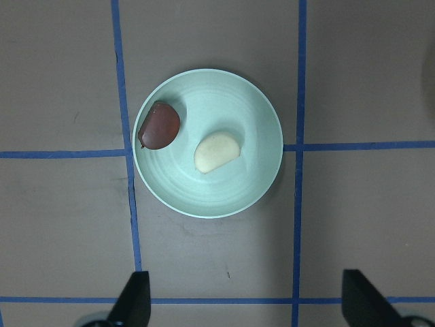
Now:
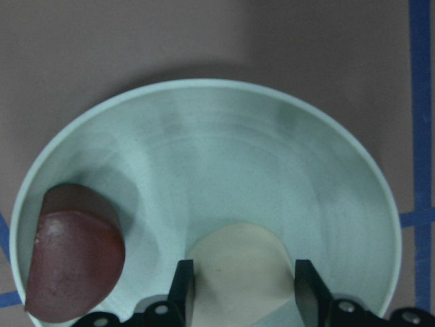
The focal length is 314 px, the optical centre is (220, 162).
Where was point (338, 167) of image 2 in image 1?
[264, 115]
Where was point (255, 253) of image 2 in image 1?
[227, 139]
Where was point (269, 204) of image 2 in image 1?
[236, 128]
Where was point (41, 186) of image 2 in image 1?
[154, 98]
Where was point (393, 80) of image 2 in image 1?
[290, 87]
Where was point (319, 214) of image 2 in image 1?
[256, 136]
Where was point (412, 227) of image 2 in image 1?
[295, 152]
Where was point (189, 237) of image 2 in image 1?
[202, 136]
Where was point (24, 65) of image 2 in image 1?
[157, 55]
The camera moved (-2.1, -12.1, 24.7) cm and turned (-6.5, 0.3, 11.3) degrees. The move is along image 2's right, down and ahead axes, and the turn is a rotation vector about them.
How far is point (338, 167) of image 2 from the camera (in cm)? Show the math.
Same point in image 1: (264, 115)
Lens distortion: small
With the camera's turn undone = (264, 115) rotated by (6.5, -0.3, -11.3) degrees = (250, 70)
Shift in y = 70 - 167 = -97 px
Pixels from centre = 70 - 162 = -92 px
Depth = (focal length * move down - pixels from centre * move ahead) / shift = (314 * (-12.1) - (-92) * 24.7) / (-97) = (-3799.4 - (-2272.4)) / (-97) = -1527 / (-97) = 15.7 cm
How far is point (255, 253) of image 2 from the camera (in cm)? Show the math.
Same point in image 1: (227, 139)
Lens distortion: small
With the camera's turn undone = (227, 139) rotated by (6.5, -0.3, -11.3) degrees = (217, 102)
Shift in y = 102 - 253 = -151 px
Pixels from centre = 102 - 162 = -60 px
Depth = (focal length * move down - pixels from centre * move ahead) / shift = (314 * (-12.1) - (-60) * 24.7) / (-151) = (-3799.4 - (-1482)) / (-151) = -2317.4 / (-151) = 15.3 cm
